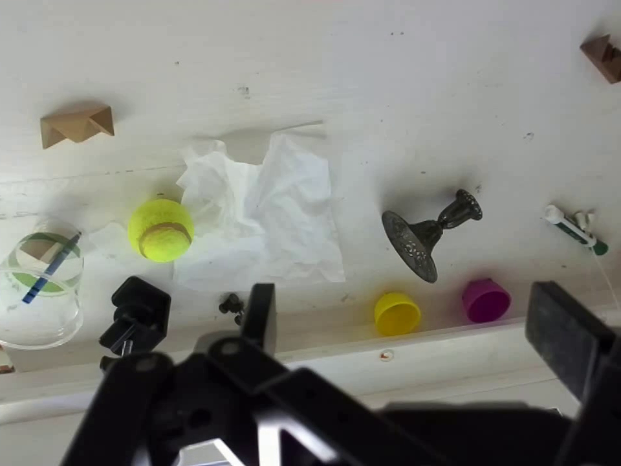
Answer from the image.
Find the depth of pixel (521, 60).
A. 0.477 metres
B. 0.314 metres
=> A. 0.477 metres
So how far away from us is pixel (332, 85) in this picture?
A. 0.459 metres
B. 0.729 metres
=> A. 0.459 metres
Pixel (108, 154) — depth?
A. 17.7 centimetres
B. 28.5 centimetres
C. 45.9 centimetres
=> C. 45.9 centimetres
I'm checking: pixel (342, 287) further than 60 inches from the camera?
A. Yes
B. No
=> B. No
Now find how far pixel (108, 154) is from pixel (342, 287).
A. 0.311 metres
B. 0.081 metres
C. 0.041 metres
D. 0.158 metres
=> A. 0.311 metres
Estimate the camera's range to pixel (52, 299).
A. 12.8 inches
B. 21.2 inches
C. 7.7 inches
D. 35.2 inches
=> B. 21.2 inches
